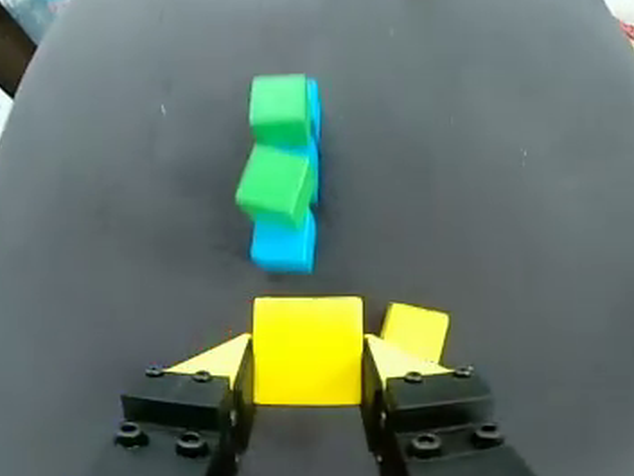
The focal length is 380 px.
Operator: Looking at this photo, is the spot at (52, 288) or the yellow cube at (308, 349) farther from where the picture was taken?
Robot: the spot at (52, 288)
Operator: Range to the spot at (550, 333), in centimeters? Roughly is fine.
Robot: 20cm
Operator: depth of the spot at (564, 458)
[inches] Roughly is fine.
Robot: 7in
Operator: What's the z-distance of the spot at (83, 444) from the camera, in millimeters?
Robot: 204mm
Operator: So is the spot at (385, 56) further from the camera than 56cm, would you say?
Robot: nope
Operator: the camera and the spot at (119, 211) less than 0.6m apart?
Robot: yep
